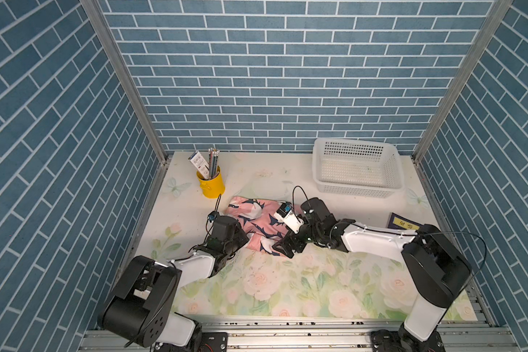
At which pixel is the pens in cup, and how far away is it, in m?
(213, 154), 0.997 m
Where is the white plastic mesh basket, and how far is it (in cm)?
(351, 168), 119.0 cm
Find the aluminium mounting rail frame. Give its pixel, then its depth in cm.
(274, 343), 76.6 cm
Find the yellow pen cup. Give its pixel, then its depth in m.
(214, 187), 1.031 m
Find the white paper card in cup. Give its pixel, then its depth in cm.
(195, 158), 98.4 cm
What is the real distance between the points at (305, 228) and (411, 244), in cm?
32.8
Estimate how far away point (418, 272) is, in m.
0.486
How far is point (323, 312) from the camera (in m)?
0.815
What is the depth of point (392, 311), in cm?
81.4
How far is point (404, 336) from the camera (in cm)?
67.1
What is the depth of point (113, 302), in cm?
44.8
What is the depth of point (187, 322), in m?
0.630
